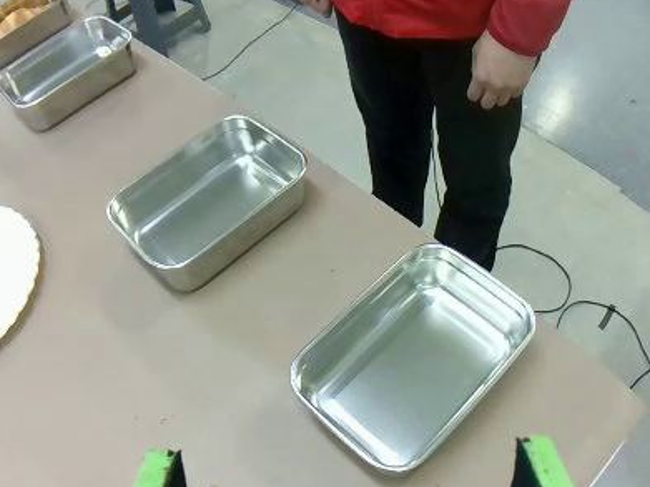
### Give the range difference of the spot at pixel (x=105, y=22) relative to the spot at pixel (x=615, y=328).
-66.6cm.

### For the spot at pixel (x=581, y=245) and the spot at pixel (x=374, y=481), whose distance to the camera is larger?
The spot at pixel (x=581, y=245), I'd say.

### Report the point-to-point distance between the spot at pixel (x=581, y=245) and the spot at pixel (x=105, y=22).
Around 138.1cm.

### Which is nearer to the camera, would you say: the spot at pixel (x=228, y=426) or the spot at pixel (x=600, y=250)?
The spot at pixel (x=228, y=426) is in front.

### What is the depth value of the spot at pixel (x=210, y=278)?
Estimated at 57.7cm.

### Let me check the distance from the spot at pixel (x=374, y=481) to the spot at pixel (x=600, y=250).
Estimated: 140.3cm.

